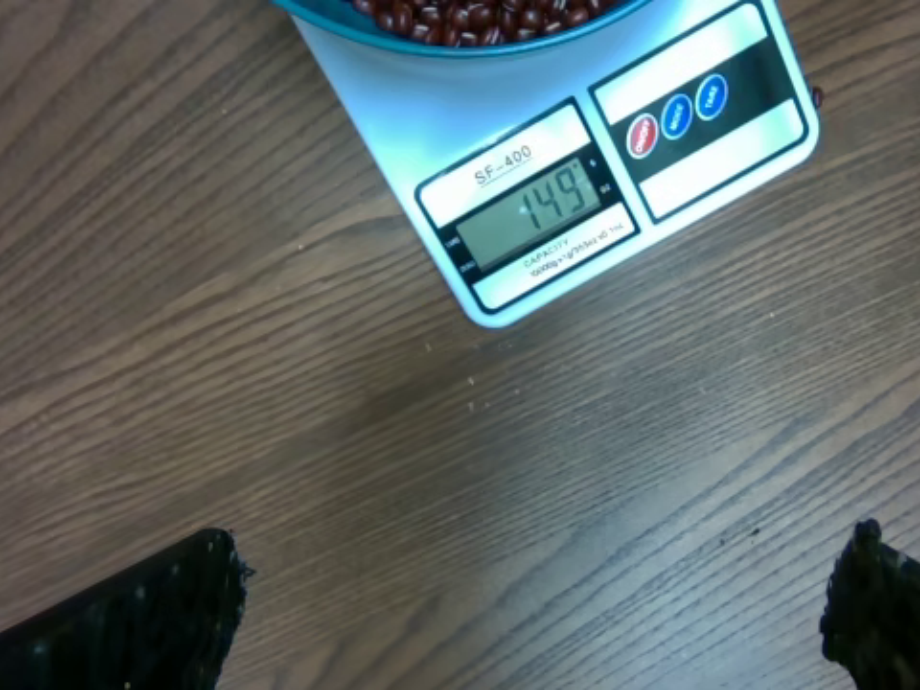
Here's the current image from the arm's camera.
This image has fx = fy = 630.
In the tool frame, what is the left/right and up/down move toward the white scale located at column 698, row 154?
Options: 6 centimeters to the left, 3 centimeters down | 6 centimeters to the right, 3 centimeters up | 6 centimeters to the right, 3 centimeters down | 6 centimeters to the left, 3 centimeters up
6 centimeters to the right, 3 centimeters up
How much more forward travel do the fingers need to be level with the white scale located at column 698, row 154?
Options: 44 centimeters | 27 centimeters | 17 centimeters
17 centimeters
